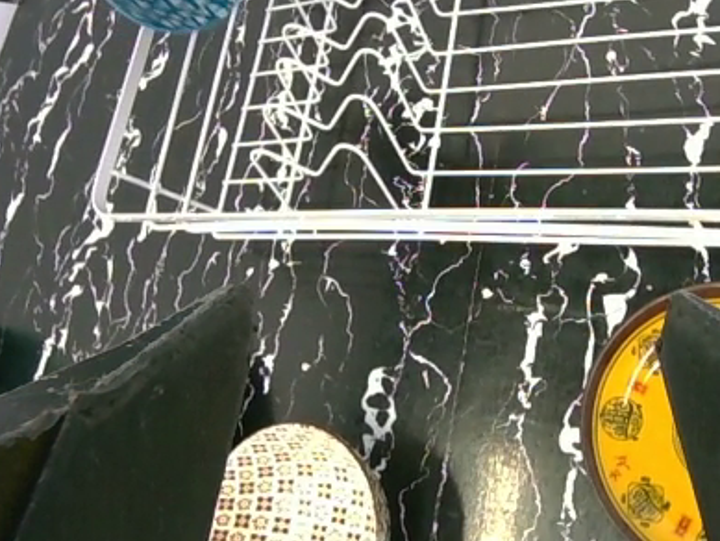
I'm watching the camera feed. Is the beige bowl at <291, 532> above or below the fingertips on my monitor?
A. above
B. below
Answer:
B
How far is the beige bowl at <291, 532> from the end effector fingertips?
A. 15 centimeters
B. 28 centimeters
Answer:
B
